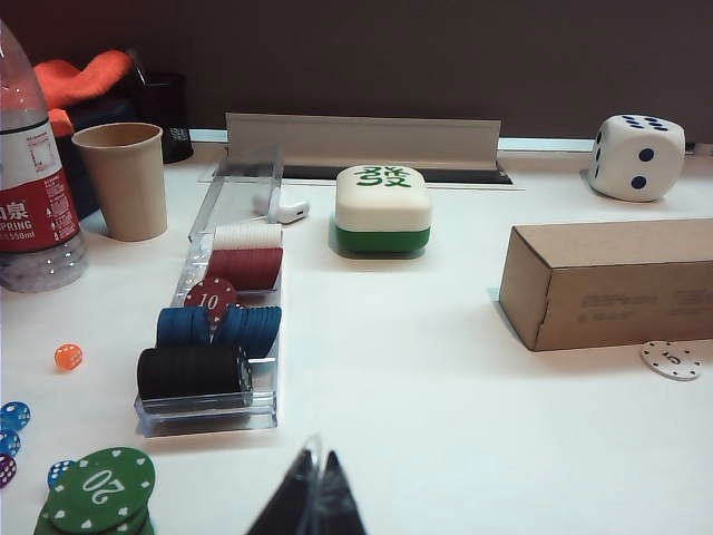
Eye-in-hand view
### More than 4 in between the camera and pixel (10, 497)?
Yes

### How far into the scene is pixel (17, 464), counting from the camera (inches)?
10.5

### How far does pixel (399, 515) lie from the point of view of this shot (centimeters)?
24.7

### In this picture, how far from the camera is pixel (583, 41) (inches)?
26.2

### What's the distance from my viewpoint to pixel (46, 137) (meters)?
0.370

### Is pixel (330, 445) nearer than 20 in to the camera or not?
Yes

